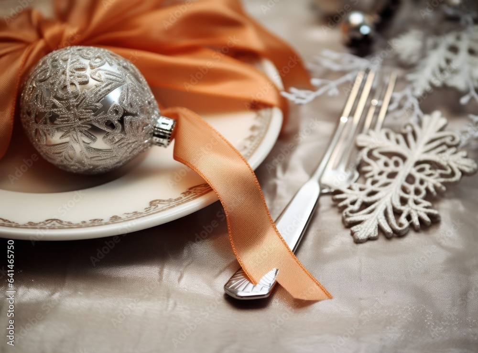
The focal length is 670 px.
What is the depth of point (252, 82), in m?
0.396
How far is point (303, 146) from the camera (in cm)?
40.8
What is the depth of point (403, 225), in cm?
35.1
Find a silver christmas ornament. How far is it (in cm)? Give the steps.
Pixel: (90, 111)
Opposite edges: (23, 89), (172, 137)
Apparent size = sqrt((172 - 23)^2 + (137 - 89)^2) = 157 px
Physical size ≈ 7.9 cm
Distance from the camera = focal length * physical size / apparent size = 670 * 7.9 / 157 = 33.7 cm
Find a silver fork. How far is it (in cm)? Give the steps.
Pixel: (325, 172)
Opposite edges: (245, 299), (392, 73)
Apparent size = sqrt((392 - 245)^2 + (299 - 73)^2) = 270 px
Physical size ≈ 15.4 cm
Distance from the camera = focal length * physical size / apparent size = 670 * 15.4 / 270 = 38.2 cm
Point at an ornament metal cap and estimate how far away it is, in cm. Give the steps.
Pixel: (163, 131)
Opposite edges: (160, 146), (166, 117)
Apparent size = sqrt((166 - 160)^2 + (146 - 117)^2) = 30 px
Physical size ≈ 1.5 cm
Distance from the camera = focal length * physical size / apparent size = 670 * 1.5 / 30 = 33.5 cm
